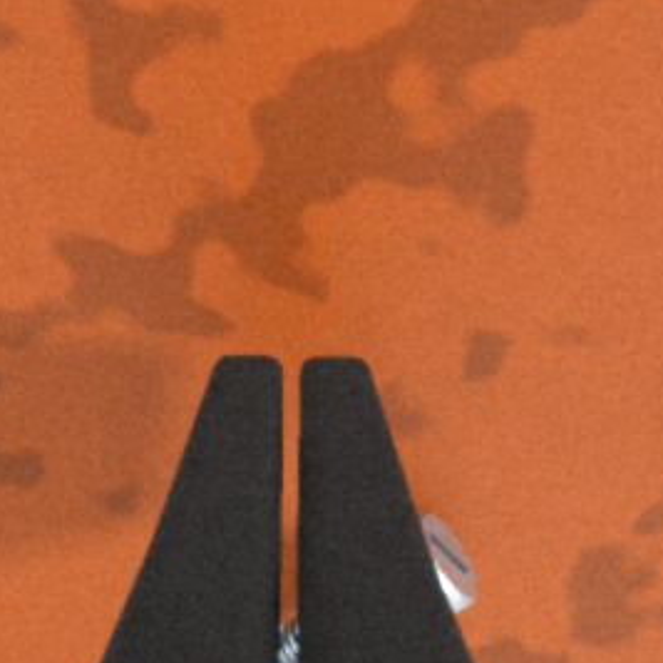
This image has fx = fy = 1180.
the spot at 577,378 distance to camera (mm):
89
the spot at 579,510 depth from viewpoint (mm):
95
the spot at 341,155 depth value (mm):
79
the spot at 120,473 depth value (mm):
93
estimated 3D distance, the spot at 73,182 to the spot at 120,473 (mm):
25
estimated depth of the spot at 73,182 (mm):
80
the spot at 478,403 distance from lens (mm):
90
